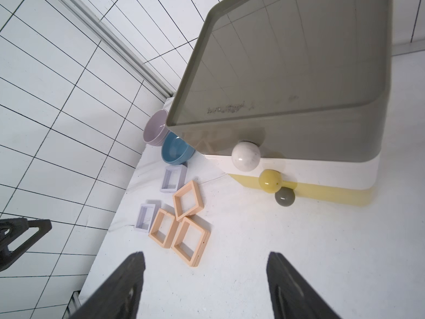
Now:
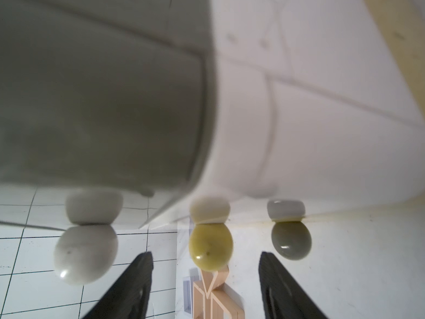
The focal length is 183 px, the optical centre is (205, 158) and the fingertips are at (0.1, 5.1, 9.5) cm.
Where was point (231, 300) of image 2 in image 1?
[200, 225]
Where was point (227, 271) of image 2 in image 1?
[202, 207]
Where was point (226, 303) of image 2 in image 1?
[197, 226]
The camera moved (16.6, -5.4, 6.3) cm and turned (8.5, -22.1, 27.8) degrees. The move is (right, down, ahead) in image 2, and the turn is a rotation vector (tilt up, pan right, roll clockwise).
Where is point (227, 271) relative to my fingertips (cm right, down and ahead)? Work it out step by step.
Same point in image 1: (202, 207)
Lens distortion: small
Without the rotation = (202, 207) rotated by (-8.5, 22.1, -27.8) degrees = (310, 220)
Parallax in x = 310 - 227 = 83 px
Pixels from centre = 310 - 205 = 105 px
Depth = (focal length · move right - pixels from centre · move ahead) / parallax = (183 · 16.6 - 105 · 6.3) / 83 = (3037.8 - 661.5) / 83 = 2376.3 / 83 = 28.6 cm
Right of the camera ≈ 3.4 cm
Down from the camera ≈ 16.5 cm
Offset = (right, down, depth) - fingertips = (3.4, 16.5, 28.6) - (0.1, 5.1, 9.5) = (3.3, 11.4, 19.1) cm
Would the fingertips close on that exact spot? no
